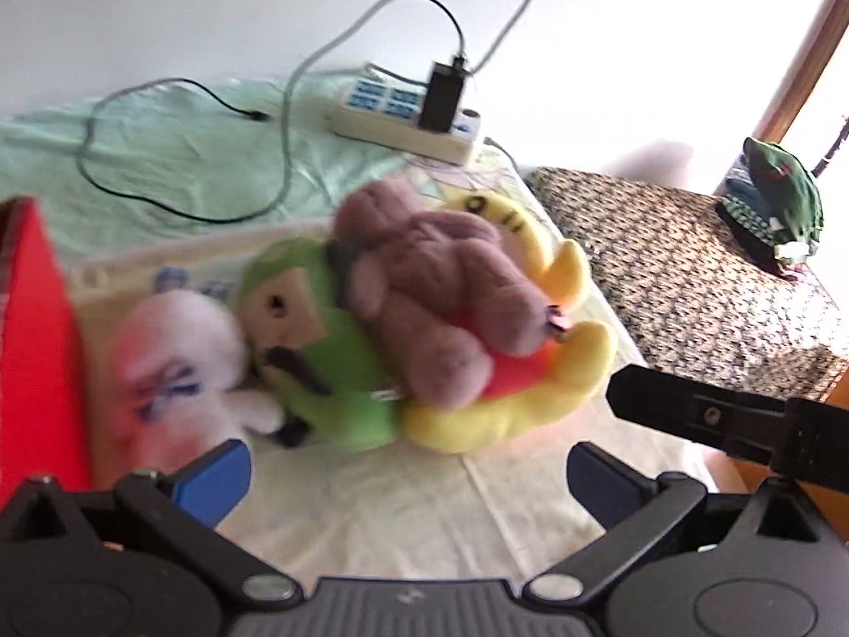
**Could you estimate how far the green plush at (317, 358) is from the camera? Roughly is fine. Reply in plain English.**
The distance from the camera to the green plush at (317, 358) is 25 centimetres.

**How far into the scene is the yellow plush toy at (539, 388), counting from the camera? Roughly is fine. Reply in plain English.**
The camera sees the yellow plush toy at (539, 388) at a depth of 27 centimetres.

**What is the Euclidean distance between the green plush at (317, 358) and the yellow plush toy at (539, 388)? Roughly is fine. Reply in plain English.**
Measured in 3D, the distance from the green plush at (317, 358) to the yellow plush toy at (539, 388) is 12 centimetres.

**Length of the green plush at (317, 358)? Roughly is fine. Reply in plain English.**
Measured along its longest side, the green plush at (317, 358) is about 13 centimetres.

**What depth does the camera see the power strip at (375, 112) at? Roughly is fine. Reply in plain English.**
The power strip at (375, 112) is at a depth of 48 centimetres.

